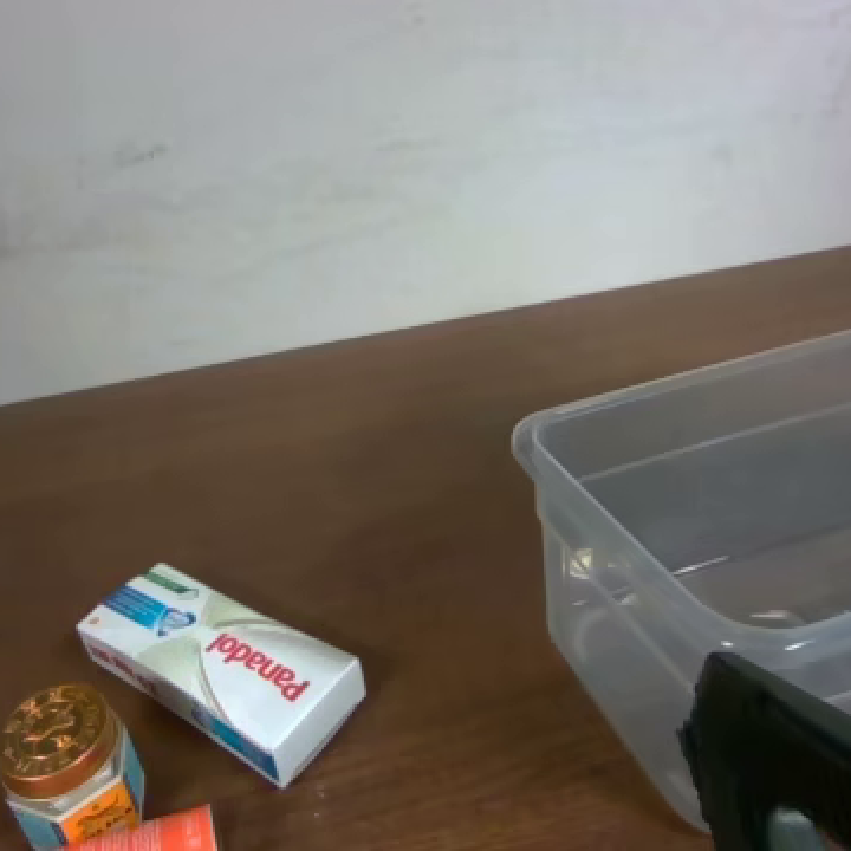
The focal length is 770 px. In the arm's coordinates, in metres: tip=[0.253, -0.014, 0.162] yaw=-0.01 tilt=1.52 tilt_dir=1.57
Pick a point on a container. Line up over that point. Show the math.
Container: pixel (69, 764)
Spot straight below the gripper: below the picture
Error right in the picture ~ -0.097 m
Error up in the picture ~ 0.091 m
Picture right, in the arm's axes = (cos(yaw), sin(yaw)) = (cos(-0.01), sin(-0.01)) = (1.000, -0.010)
Picture up, in the arm's axes = (-sin(yaw), cos(yaw)) = (0.010, 1.000)
Move = error right * picture right + error up * picture up = -0.097 * (1.000, -0.010) + 0.091 * (0.010, 1.000) = (-0.096, 0.092) m
Target = tip + move = (0.253, -0.014) + (-0.096, 0.092) = (0.157, 0.078) m
Distance to move = sqrt((-0.096)**2 + 0.092**2) = 0.133 m
Lined up before the move (within 0.02 m)? 0.133 >= 0.02, so no
